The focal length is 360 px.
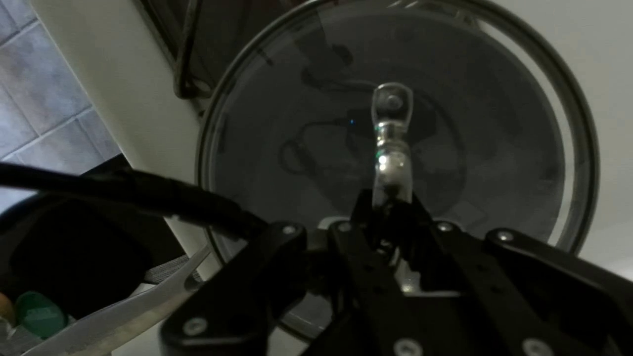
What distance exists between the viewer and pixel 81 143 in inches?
49.71

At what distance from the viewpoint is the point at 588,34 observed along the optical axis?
254 mm

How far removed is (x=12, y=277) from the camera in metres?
0.57

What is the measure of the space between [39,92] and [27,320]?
93.6cm

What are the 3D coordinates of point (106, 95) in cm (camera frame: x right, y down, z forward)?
(-16.9, -6.7, 28.9)

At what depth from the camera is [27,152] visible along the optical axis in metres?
1.29

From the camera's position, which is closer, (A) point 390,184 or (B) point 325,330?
(B) point 325,330

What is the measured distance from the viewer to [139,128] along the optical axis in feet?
0.97

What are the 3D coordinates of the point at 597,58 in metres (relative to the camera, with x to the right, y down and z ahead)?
(0.198, -0.086, 0.258)

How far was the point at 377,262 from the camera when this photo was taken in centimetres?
10.0

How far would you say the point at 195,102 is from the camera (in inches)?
11.45

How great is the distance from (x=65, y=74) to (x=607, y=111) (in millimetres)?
1418

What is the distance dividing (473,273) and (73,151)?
4.882 ft

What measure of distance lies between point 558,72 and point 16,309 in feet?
2.54

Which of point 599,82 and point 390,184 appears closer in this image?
point 390,184

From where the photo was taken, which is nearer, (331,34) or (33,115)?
(331,34)

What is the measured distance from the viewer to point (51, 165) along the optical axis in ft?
4.27
